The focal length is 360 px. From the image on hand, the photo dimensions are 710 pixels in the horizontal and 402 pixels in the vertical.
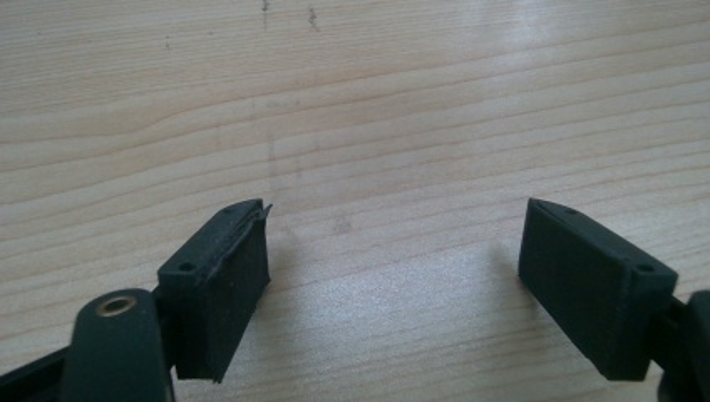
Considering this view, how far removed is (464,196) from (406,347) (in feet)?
0.172

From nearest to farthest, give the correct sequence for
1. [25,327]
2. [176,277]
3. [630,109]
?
[176,277]
[25,327]
[630,109]

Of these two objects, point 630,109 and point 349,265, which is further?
point 630,109

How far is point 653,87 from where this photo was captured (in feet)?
0.456

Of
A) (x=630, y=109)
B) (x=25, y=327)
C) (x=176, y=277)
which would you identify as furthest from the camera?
(x=630, y=109)

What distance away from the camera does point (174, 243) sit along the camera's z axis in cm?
11.8

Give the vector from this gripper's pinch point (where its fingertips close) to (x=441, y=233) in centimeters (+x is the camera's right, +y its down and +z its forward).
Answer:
(1.8, 0.3, 0.4)

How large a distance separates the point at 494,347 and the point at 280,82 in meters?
0.121

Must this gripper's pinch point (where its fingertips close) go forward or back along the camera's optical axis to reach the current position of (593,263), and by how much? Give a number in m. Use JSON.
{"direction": "back", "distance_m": 0.044}

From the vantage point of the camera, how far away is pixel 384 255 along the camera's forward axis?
0.115m

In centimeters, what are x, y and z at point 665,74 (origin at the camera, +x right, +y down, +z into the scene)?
(12.2, -5.0, 14.2)

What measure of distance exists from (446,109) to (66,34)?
0.563 feet

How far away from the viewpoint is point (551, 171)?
0.126 m

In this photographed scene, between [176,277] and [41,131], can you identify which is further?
[41,131]

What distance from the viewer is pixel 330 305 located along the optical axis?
0.109m

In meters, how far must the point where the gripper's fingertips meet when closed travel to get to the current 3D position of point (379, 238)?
0.006

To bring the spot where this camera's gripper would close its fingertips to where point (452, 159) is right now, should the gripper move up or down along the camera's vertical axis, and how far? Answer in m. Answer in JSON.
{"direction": "up", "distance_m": 0.022}

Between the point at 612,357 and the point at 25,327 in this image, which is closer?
the point at 612,357

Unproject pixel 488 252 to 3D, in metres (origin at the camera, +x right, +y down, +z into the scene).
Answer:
(0.042, 0.016, 0.114)

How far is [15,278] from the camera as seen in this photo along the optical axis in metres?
0.114

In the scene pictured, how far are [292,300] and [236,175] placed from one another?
1.94 inches

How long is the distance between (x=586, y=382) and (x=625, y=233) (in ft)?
0.159

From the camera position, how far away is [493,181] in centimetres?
12.5

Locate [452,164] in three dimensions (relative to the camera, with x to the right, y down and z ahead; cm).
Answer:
(3.4, -1.3, 12.8)

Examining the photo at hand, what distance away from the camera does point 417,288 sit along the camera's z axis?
11.0 cm

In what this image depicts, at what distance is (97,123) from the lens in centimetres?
14.0

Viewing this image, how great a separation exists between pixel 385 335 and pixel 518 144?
82 millimetres
